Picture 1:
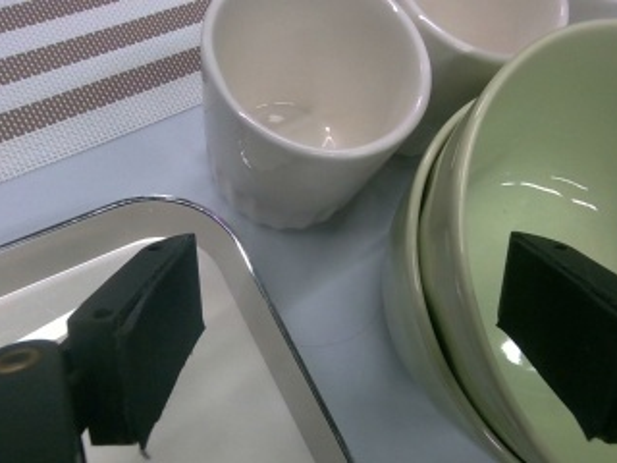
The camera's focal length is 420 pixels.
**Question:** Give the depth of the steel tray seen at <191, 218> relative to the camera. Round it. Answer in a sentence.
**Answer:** The distance from the camera to the steel tray seen at <191, 218> is 0.14 m.

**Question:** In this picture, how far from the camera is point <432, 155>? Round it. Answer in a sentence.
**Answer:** As far as I can tell, point <432, 155> is 0.11 m from the camera.

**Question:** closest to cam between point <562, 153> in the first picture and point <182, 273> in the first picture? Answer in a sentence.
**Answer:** In the depth comparison of point <562, 153> in the first picture and point <182, 273> in the first picture, the closer one is point <182, 273> in the first picture.

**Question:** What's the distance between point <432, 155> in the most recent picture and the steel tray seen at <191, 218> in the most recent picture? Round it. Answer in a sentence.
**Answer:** distance from point <432, 155> in the most recent picture to the steel tray seen at <191, 218> in the most recent picture is roughly 0.08 m

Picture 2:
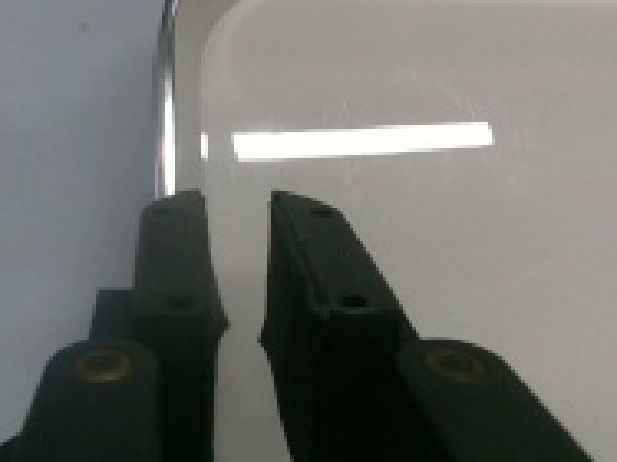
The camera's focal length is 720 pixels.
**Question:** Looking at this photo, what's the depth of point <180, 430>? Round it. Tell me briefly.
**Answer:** The depth of point <180, 430> is 0.08 m.

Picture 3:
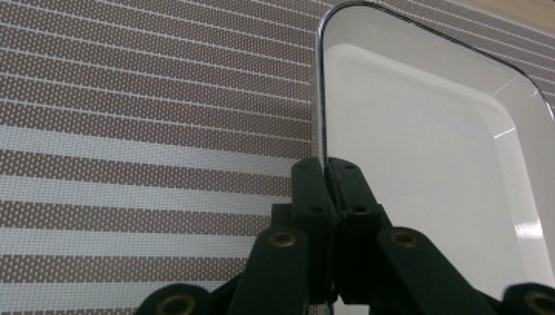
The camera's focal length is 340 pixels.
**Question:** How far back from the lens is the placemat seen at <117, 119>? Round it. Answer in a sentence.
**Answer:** In this image, the depth of the placemat seen at <117, 119> is roughly 0.17 m.

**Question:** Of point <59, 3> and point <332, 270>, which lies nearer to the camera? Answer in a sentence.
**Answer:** Of the two, point <59, 3> and point <332, 270>, the one nearest the camera is point <332, 270>.

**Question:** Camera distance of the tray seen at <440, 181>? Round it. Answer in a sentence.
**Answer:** The camera is separated from the tray seen at <440, 181> by 0.19 m.

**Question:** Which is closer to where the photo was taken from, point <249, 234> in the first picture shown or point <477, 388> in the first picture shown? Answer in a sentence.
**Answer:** In the depth comparison of point <249, 234> in the first picture shown and point <477, 388> in the first picture shown, the closer one is point <477, 388> in the first picture shown.

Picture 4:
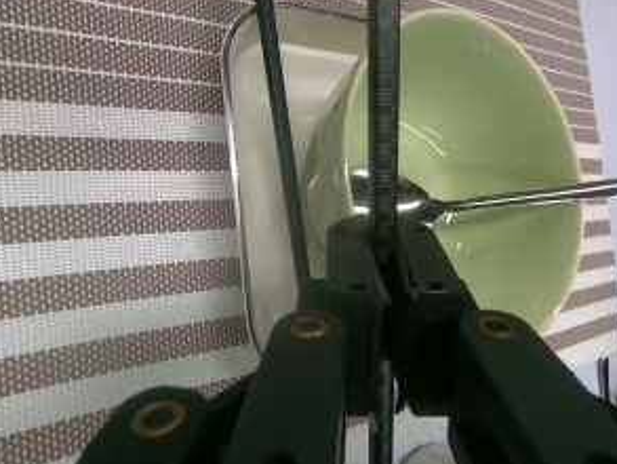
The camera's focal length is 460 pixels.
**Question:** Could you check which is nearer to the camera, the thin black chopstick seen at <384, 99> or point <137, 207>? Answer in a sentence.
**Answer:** Of the thin black chopstick seen at <384, 99> and point <137, 207>, the lower depth value goes to the thin black chopstick seen at <384, 99>.

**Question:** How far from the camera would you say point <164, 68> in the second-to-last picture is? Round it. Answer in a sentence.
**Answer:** Seen from the camera, point <164, 68> in the second-to-last picture lies at a depth of 0.19 m.

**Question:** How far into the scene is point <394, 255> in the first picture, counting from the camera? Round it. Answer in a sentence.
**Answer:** The distance from the camera to point <394, 255> in the first picture is 0.12 m.

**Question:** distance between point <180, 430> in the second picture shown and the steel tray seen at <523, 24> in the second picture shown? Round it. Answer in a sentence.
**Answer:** The segment joining point <180, 430> in the second picture shown and the steel tray seen at <523, 24> in the second picture shown has a length of 0.13 m.

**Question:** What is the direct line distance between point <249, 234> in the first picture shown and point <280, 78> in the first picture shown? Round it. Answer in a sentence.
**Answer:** Taking depth into account, point <249, 234> in the first picture shown and point <280, 78> in the first picture shown are 0.06 m apart.

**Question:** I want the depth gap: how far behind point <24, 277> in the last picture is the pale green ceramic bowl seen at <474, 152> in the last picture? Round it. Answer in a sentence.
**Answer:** The pale green ceramic bowl seen at <474, 152> in the last picture is more remote from the camera than point <24, 277> in the last picture by 0.06 m.

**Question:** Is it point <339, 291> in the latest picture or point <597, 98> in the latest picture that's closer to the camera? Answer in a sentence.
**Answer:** Between point <339, 291> in the latest picture and point <597, 98> in the latest picture, the lens is nearest to point <339, 291> in the latest picture.

